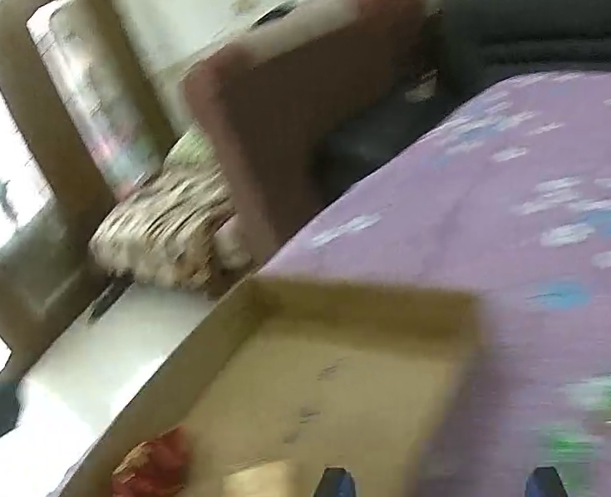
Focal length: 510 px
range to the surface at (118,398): 1.96 m.
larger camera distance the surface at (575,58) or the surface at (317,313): The surface at (575,58).
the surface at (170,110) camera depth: 3.37 m.
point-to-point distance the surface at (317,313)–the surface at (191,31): 2.92 m.
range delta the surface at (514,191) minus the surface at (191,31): -2.43 m.
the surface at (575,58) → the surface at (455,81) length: 0.40 m.
